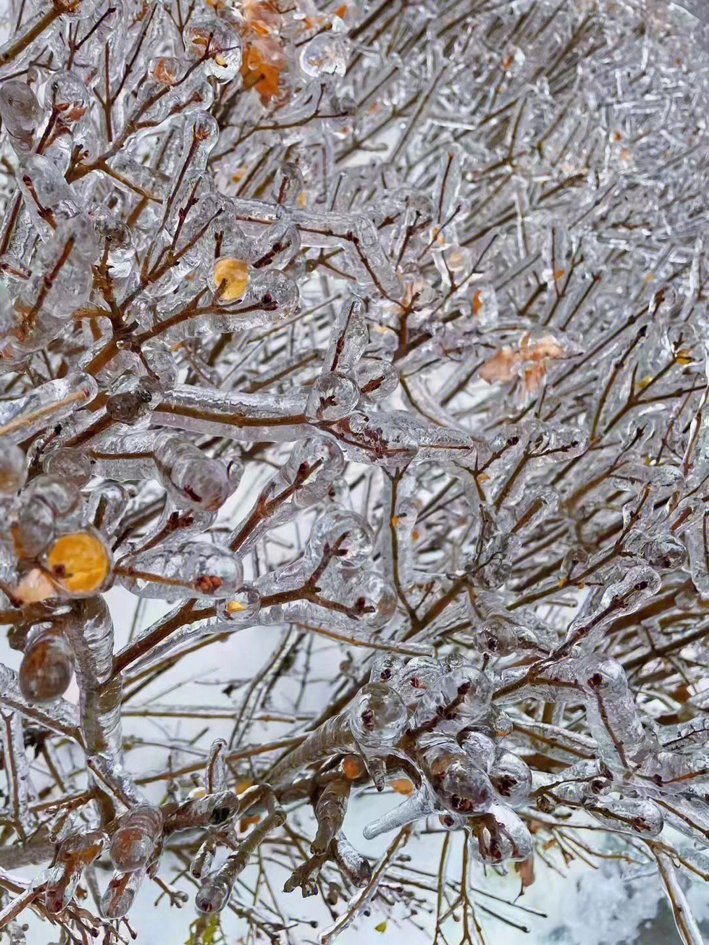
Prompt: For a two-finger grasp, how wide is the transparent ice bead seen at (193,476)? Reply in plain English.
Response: A gripper closing on the transparent ice bead seen at (193,476) needs an opening of about 17 millimetres.

